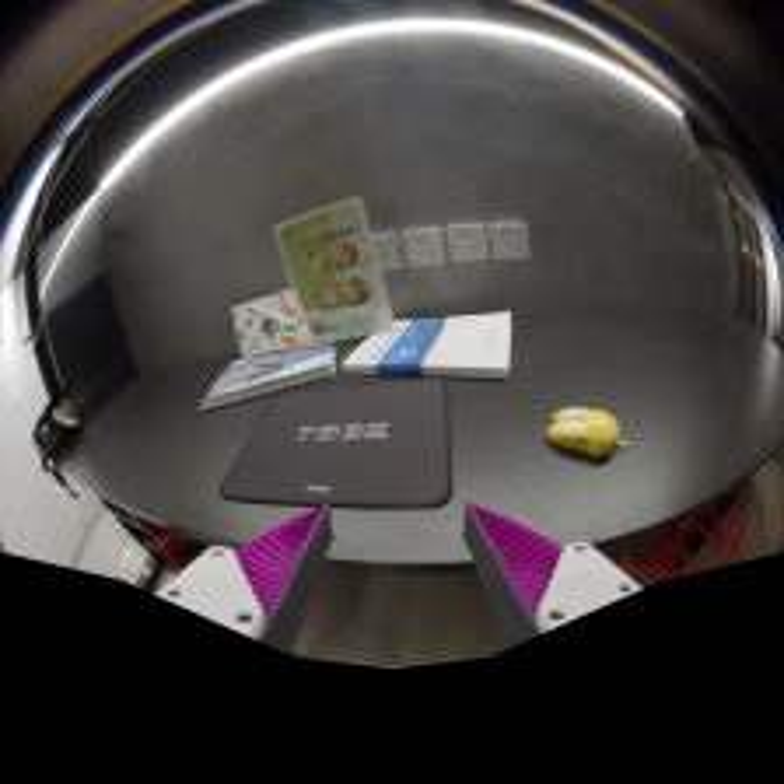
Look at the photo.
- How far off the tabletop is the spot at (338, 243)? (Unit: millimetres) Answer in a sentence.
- Its height is 235 mm.
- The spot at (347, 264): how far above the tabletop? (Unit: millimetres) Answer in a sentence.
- It's 183 mm up.
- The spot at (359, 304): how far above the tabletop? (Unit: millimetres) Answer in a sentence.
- Its height is 89 mm.
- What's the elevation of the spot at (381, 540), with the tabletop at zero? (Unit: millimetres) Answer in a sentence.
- Its height is 0 mm.
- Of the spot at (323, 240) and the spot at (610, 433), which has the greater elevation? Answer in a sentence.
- It's the spot at (323, 240).
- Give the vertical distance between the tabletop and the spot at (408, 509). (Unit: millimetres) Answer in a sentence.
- Its height is 0 mm.
